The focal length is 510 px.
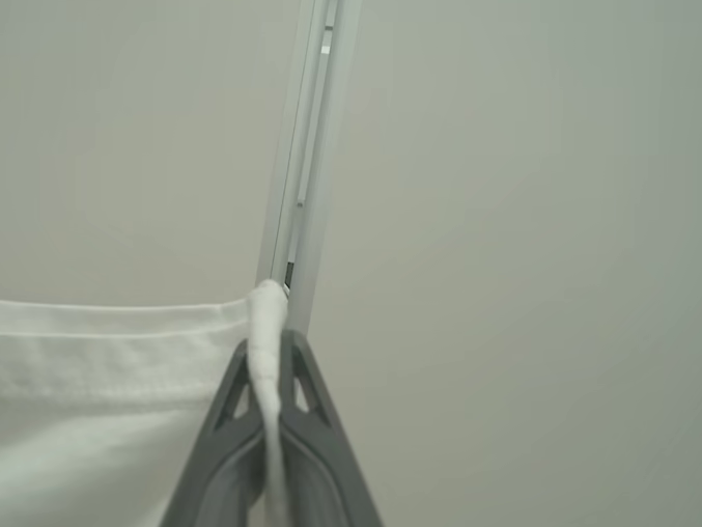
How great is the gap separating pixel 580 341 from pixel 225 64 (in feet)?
1.718

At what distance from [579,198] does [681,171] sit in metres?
0.106

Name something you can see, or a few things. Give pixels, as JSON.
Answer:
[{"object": "white sleeve", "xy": [16, 427]}]

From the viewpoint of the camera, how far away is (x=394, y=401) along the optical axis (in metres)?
0.603

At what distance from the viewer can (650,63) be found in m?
0.621

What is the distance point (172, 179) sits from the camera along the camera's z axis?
63.0 cm

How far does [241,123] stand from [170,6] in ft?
0.607

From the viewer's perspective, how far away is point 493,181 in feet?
2.026

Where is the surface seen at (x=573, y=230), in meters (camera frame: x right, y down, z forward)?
(0.239, -0.034, 0.609)

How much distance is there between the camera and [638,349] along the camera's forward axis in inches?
23.44

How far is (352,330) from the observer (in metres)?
0.608

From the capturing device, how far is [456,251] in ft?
2.007

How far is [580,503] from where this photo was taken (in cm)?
58.1

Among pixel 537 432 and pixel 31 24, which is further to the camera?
pixel 31 24

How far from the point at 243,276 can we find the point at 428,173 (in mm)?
247

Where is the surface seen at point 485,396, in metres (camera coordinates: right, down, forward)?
(0.149, 0.151, 0.600)
